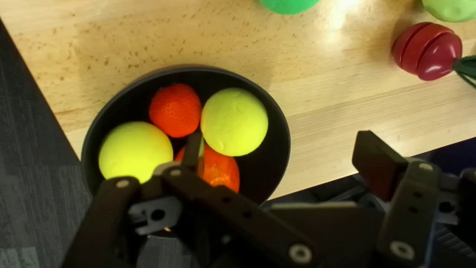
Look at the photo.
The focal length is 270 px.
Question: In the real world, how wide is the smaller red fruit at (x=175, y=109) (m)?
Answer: 0.044 m

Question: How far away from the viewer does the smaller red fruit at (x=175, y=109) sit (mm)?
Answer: 222 mm

